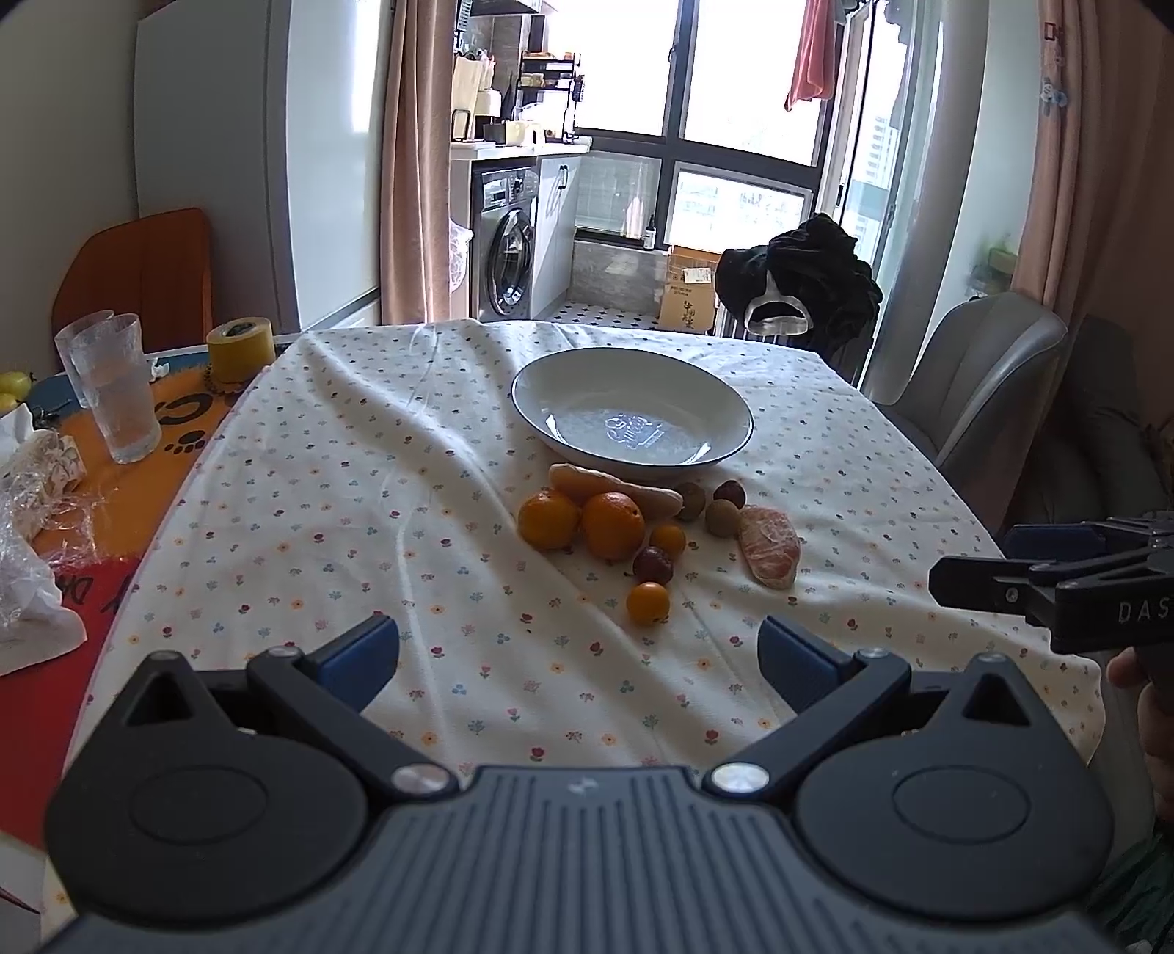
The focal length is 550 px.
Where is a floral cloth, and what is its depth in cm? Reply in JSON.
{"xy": [368, 478], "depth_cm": 39.5}
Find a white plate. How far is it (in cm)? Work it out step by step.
Location: (637, 415)
Opposite edges: (513, 381), (745, 443)
Size in pixels = √((745 − 513)² + (443 − 381)²) = 240 px
Actual size ≈ 20.4 cm
Distance = focal length × actual size / size in pixels = 550 × 20.4 / 240 = 46.8 cm
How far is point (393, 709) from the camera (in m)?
0.249
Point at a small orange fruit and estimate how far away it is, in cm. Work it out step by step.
Location: (613, 521)
Opposite edges: (613, 492), (613, 560)
Size in pixels = 560 − 492 = 68 px
Actual size ≈ 4.3 cm
Distance = focal length × actual size / size in pixels = 550 × 4.3 / 68 = 34.8 cm
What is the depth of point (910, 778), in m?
0.052
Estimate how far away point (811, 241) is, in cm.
125.1
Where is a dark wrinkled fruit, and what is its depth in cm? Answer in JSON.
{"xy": [650, 568], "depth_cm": 33.0}
